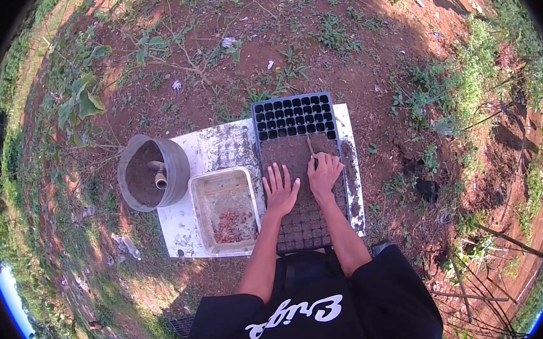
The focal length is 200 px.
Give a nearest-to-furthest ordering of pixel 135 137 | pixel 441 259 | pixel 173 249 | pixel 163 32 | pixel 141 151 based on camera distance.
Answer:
pixel 135 137 < pixel 141 151 < pixel 173 249 < pixel 441 259 < pixel 163 32

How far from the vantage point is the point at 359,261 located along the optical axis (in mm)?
366

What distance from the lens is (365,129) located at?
133.2 cm

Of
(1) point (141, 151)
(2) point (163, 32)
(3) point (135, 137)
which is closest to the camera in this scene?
(3) point (135, 137)

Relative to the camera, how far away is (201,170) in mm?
699

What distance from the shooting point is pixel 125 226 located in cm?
159.2

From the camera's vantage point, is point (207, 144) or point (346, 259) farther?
point (207, 144)

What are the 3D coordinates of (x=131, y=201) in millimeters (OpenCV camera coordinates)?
(-484, 106, 541)

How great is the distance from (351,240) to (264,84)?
1248mm

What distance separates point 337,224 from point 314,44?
1412 millimetres

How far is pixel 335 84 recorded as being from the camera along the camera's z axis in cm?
134.7

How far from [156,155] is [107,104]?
6.552ft

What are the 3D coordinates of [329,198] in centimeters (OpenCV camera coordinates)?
(16.5, 8.3, 53.1)

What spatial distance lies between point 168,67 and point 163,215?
150.0 cm

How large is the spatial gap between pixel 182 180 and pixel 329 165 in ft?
1.558

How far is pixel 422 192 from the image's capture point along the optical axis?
119.7 cm

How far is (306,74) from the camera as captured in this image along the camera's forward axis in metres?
1.342

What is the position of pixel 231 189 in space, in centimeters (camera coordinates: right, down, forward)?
(-14.3, 7.0, 68.3)

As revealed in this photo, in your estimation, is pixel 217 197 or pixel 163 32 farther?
pixel 163 32

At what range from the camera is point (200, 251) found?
707mm

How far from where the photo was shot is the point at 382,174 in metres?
1.294

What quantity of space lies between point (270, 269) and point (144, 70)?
2.010 meters

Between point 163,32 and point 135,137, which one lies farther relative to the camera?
point 163,32
